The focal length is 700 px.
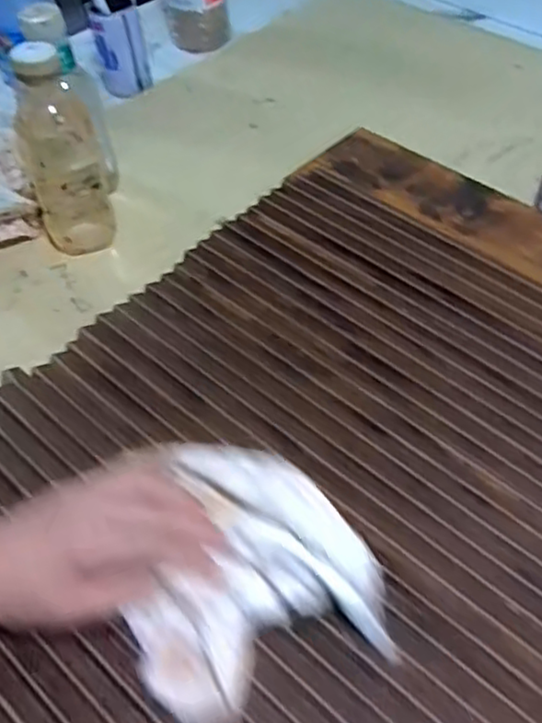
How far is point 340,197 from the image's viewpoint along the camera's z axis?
2.336 ft

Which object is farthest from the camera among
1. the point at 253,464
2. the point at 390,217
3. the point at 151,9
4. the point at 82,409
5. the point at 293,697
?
the point at 151,9

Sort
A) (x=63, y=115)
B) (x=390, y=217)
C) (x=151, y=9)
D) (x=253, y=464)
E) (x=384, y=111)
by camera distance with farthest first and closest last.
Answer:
1. (x=151, y=9)
2. (x=384, y=111)
3. (x=390, y=217)
4. (x=63, y=115)
5. (x=253, y=464)

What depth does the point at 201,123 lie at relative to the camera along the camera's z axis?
916mm

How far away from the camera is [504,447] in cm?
52.0

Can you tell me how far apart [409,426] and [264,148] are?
19.72 inches

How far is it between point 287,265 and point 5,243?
0.325m

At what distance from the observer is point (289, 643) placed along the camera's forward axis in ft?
1.403

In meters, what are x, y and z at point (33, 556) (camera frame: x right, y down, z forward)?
(-0.142, 0.117, 0.434)

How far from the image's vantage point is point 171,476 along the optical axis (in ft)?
1.605

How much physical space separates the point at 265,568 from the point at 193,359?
0.682 feet

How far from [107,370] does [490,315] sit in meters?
0.336

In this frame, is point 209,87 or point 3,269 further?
point 209,87

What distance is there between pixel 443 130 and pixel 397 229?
25.8 cm

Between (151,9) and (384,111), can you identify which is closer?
(384,111)

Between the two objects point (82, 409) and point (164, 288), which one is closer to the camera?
point (82, 409)

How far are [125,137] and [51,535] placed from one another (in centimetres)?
61.9

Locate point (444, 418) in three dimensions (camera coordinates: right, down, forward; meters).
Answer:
(0.136, 0.044, 0.539)

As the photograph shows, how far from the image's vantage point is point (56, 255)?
2.470 feet

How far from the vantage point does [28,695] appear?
43.0 cm

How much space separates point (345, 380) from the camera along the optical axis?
0.561 metres

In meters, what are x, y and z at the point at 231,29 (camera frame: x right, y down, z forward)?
(-0.060, -0.506, 1.037)

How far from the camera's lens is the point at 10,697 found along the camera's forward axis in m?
0.430
